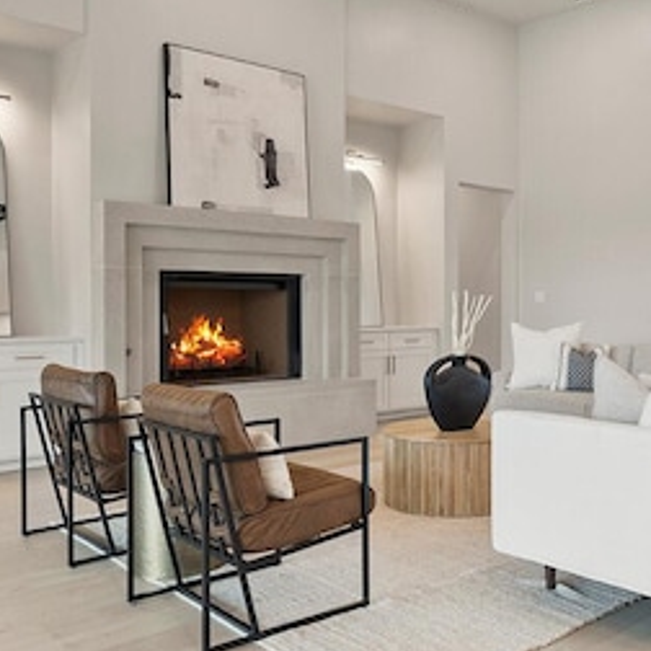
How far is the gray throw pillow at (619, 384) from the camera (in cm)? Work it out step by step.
Edges: (602, 350), (602, 421)
Real size ≈ 25.9 cm
Size in the image = 421 - 350 = 71 px
Focal length ≈ 820 px
Distance from the camera = focal length × real size / size in the image = 820 × 25.9 / 71 = 299.1 cm
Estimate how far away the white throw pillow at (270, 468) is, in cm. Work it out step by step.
Edges: (261, 427), (283, 500)
Real size ≈ 26.4 cm
Size in the image = √((283 - 261)² + (500 - 427)²) = 76 px
Distance from the camera = focal length × real size / size in the image = 820 × 26.4 / 76 = 284.8 cm
